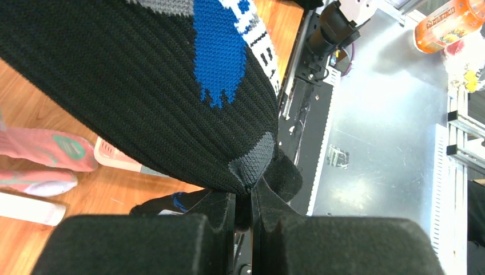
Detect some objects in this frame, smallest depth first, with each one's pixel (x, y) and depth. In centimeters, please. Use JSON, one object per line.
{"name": "pink sock", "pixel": [39, 183], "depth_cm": 37.3}
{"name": "pink sock", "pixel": [48, 148], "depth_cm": 38.5}
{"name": "orange can", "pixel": [456, 19], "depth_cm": 62.1}

